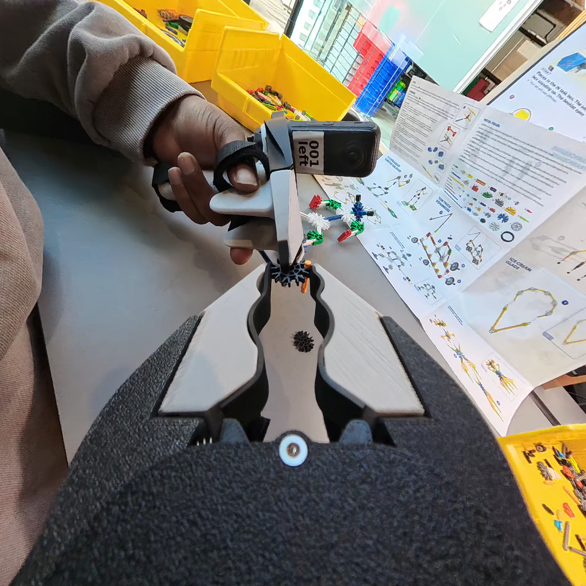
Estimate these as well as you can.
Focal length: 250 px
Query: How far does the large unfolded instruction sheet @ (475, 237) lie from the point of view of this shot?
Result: About 45.4cm.
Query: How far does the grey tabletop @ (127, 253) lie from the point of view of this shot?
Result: About 21.6cm.
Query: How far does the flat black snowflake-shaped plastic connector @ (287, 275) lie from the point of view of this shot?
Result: About 13.7cm.
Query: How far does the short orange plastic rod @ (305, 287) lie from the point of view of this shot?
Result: About 14.3cm.
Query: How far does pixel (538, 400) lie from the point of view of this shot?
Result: About 44.4cm.
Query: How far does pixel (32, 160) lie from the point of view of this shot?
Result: About 21.8cm.
